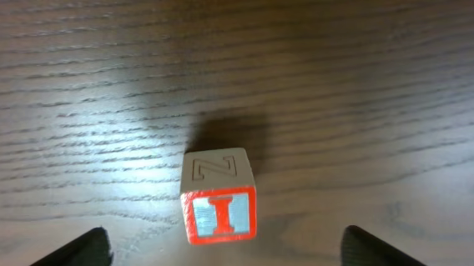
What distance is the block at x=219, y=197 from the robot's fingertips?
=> 2.0 cm.
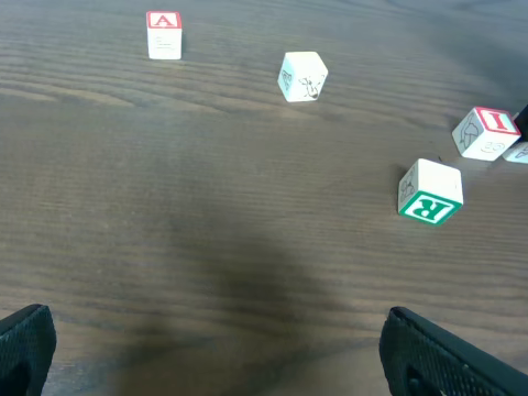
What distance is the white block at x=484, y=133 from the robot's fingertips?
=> 29.5 cm.
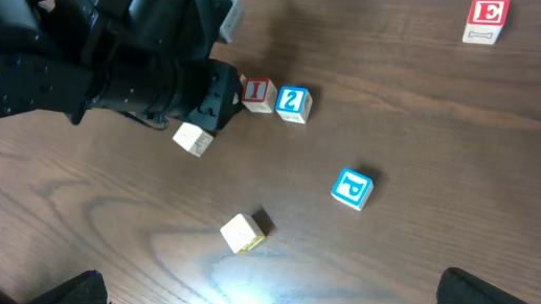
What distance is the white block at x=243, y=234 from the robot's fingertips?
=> 25.9 cm.
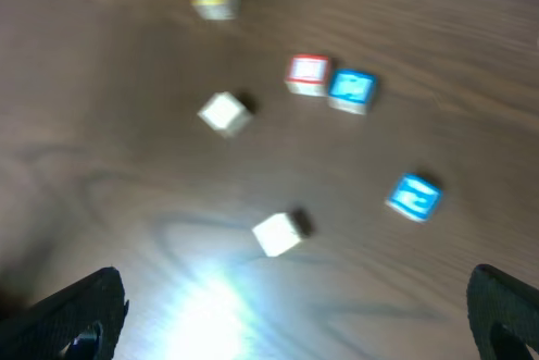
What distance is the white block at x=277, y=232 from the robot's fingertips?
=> 22.5 cm.
